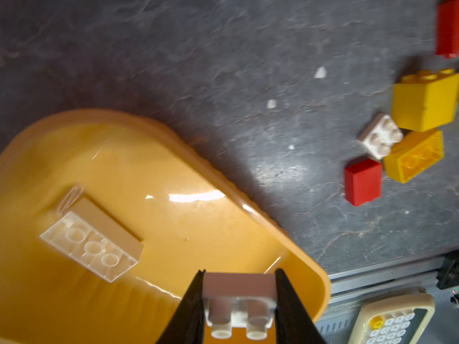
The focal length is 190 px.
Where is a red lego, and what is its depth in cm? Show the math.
Location: (364, 173)
Edges: (363, 160), (363, 202)
Apparent span = 202 − 160 = 42 px
True span ≈ 4.2 cm
Distance = focal length × true span ÷ apparent span = 190 × 4.2 ÷ 42 = 19.0 cm
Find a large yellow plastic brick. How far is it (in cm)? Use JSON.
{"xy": [427, 92], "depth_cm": 15.8}
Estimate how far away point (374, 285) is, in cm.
29.7
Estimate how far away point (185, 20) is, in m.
0.134
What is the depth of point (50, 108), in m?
0.136
